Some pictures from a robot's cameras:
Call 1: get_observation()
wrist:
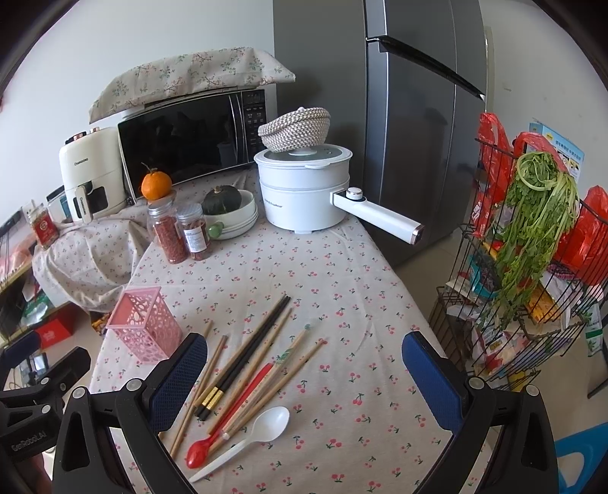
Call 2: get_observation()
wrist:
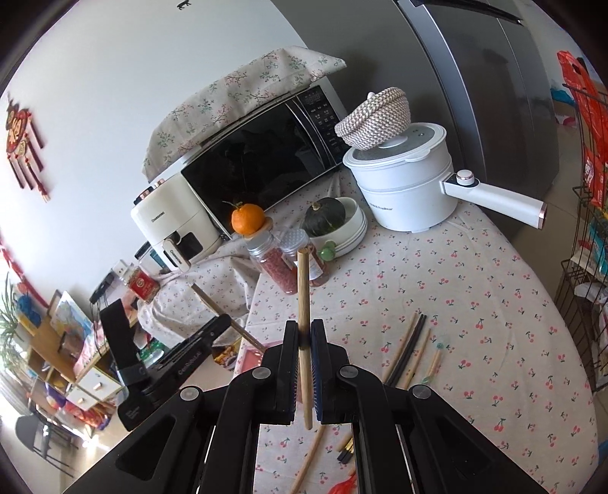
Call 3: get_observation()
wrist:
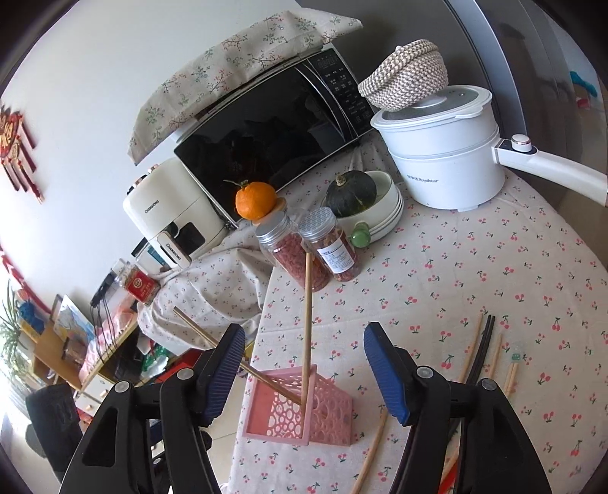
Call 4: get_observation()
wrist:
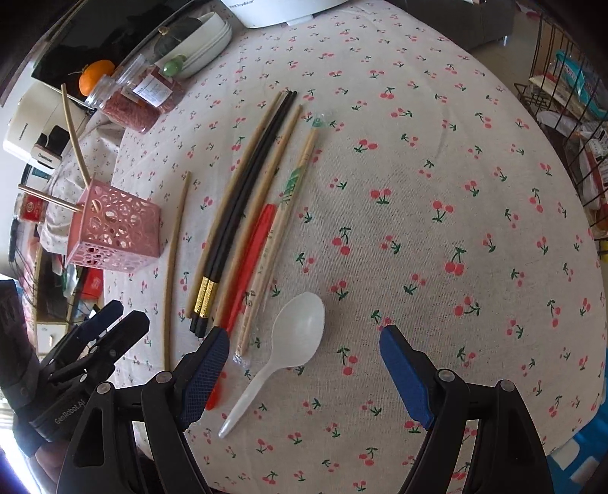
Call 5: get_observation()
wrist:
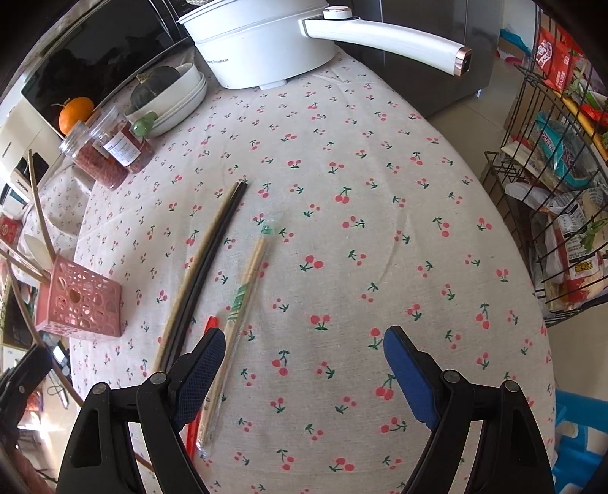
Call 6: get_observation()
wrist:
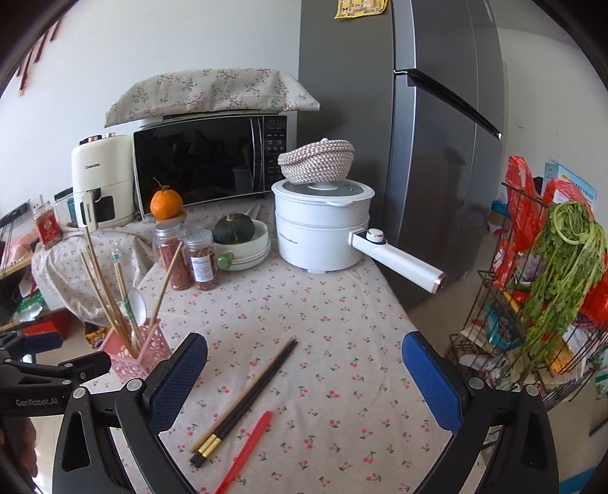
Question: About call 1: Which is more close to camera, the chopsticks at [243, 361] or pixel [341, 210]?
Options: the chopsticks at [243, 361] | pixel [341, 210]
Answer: the chopsticks at [243, 361]

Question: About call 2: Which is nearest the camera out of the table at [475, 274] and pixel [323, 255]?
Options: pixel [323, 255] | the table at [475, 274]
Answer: the table at [475, 274]

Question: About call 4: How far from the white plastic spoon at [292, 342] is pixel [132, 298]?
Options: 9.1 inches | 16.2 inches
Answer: 9.1 inches

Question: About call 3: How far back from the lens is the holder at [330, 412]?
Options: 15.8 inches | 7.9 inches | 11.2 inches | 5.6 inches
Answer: 7.9 inches

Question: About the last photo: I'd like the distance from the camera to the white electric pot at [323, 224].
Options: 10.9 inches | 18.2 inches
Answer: 18.2 inches

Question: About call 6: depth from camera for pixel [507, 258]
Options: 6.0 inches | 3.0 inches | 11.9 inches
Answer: 11.9 inches

